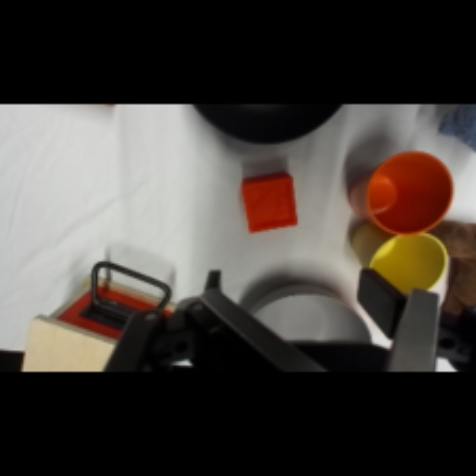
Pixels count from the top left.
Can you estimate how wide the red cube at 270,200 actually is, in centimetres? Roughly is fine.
About 5 centimetres.
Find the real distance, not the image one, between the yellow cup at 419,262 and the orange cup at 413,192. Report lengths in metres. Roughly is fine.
0.08 metres or so.
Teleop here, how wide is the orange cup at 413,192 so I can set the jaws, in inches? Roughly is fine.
Approximately 4 inches.
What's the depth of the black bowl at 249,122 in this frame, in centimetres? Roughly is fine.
It's about 29 centimetres away.
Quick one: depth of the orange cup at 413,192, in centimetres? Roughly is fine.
That's 29 centimetres.
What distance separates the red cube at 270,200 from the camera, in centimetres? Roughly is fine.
The camera is 29 centimetres from the red cube at 270,200.
